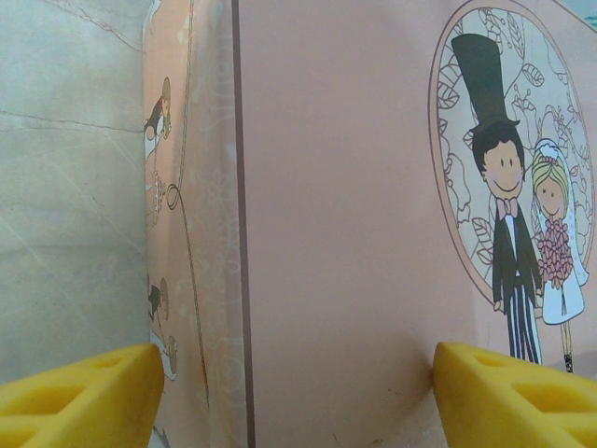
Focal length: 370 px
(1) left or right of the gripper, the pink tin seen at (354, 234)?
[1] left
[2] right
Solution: 2
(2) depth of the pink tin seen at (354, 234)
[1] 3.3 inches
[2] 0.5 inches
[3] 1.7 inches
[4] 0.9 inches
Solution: 1
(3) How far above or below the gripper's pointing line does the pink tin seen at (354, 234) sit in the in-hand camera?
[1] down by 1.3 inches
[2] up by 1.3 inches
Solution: 2
